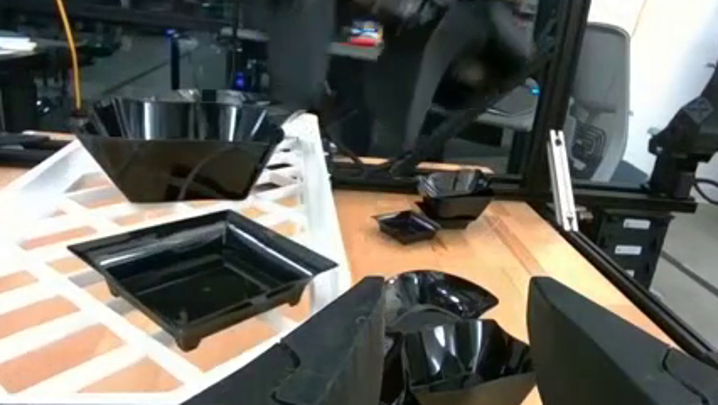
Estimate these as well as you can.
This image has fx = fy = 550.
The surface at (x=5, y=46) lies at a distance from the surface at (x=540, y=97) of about 81.1 inches.
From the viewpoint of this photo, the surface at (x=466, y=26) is 9.8 inches away.
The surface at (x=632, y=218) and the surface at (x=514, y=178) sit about 7.6 inches from each other.
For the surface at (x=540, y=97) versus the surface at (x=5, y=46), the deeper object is the surface at (x=5, y=46).
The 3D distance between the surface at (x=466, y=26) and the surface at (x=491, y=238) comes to 17.6 inches.
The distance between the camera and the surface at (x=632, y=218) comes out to 31.8 inches.
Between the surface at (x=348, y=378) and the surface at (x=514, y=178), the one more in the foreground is the surface at (x=348, y=378).
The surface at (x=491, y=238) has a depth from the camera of 26.1 inches.
